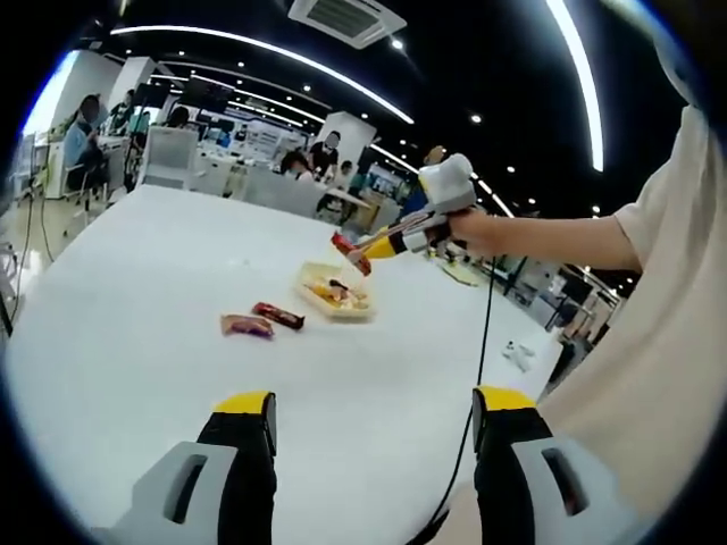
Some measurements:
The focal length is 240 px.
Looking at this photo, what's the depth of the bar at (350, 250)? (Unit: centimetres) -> 37.0cm
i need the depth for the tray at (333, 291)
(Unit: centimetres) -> 55.0cm
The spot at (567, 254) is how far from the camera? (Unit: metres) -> 0.250m
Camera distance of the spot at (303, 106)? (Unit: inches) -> 184.0in
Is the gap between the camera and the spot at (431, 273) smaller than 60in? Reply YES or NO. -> YES
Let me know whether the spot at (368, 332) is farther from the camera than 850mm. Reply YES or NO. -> NO
